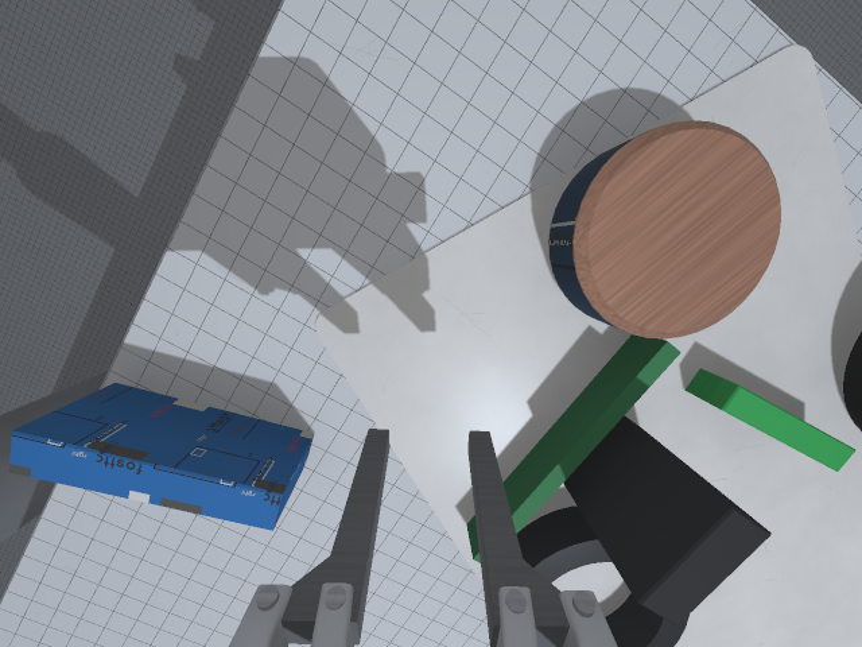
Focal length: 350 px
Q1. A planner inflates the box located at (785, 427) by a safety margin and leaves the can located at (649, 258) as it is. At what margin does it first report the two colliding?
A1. Around 39 millimeters

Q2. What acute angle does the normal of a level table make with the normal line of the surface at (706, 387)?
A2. Around 90°

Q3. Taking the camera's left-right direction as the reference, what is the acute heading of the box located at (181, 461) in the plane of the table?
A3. Around 18°

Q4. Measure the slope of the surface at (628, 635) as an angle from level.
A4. Around 90°

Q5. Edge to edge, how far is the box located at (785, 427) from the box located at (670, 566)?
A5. Around 30 millimeters

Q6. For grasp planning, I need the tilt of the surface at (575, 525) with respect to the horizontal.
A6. Around 90°

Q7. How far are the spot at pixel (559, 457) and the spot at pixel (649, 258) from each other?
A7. Around 101 millimeters

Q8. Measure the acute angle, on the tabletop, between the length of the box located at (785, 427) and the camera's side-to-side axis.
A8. Around 28°

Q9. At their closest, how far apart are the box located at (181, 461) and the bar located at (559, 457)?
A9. Around 98 millimeters

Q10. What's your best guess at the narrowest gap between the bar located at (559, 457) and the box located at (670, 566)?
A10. Around 11 millimeters

